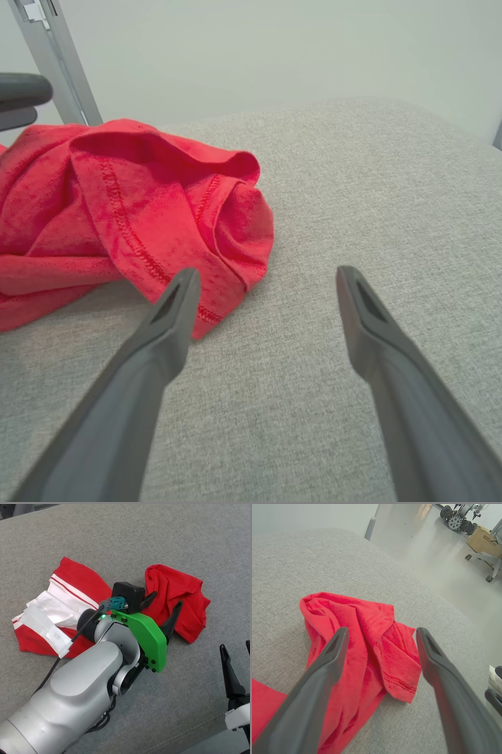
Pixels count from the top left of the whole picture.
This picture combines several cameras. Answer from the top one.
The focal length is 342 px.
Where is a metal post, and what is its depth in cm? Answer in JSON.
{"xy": [53, 56], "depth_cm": 59.2}
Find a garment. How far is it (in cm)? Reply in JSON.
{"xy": [88, 201], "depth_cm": 16.4}
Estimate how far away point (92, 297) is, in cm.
20.4
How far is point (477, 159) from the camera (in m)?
0.308
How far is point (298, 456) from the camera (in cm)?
14.5
